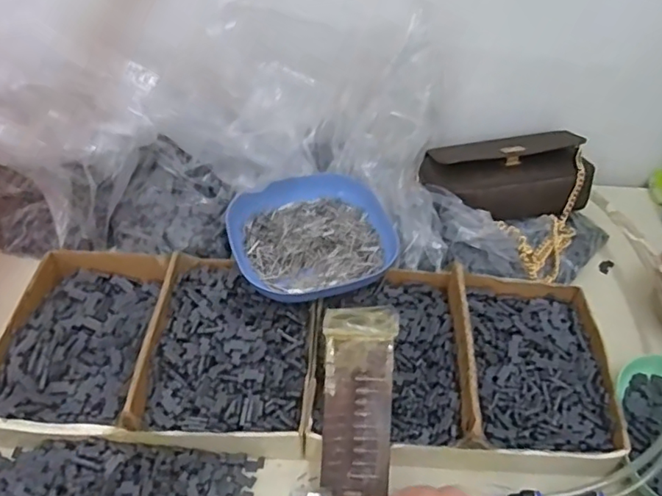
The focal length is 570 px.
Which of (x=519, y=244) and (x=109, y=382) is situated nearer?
(x=109, y=382)

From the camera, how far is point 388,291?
513 mm

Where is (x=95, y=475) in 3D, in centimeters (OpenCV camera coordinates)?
(-16.1, 15.7, 39.9)

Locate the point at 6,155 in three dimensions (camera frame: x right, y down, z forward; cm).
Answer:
(-27.1, -7.7, 49.7)

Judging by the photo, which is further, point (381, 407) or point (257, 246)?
point (257, 246)

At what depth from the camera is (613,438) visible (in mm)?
420

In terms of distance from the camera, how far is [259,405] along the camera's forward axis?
0.430m

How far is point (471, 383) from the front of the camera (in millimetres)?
410

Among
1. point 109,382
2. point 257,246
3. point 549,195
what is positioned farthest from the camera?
point 549,195

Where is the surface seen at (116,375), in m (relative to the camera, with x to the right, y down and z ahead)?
(-0.170, 0.102, 0.463)

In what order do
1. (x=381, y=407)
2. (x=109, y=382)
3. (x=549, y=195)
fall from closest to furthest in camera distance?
(x=381, y=407)
(x=109, y=382)
(x=549, y=195)

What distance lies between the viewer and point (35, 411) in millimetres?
431

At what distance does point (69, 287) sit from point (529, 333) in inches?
15.97

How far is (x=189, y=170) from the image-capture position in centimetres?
56.0

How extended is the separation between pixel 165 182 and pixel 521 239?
0.350 metres

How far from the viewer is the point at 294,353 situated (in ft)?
1.518

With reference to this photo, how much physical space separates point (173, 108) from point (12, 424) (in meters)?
0.295

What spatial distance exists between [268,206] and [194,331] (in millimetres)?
144

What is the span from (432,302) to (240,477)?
21.4cm

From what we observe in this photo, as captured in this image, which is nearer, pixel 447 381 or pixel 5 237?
pixel 447 381

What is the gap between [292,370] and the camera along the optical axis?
45.3 centimetres

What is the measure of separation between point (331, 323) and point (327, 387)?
46 millimetres

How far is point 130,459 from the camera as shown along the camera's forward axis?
1.344 feet
